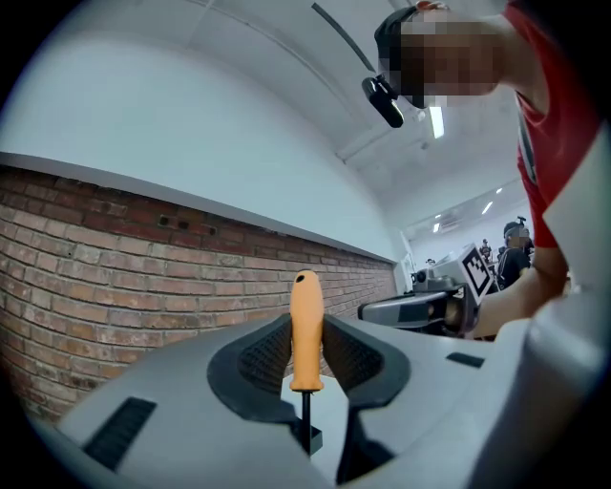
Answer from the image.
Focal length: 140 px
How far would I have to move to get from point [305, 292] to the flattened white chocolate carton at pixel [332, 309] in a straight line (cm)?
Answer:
I can't tell, because I don't see any flattened white chocolate carton.
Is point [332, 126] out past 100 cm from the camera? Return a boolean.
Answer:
true
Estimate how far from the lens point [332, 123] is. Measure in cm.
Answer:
168 cm
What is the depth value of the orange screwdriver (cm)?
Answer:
10 cm
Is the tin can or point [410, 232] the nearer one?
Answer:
I can't find the tin can in this picture.
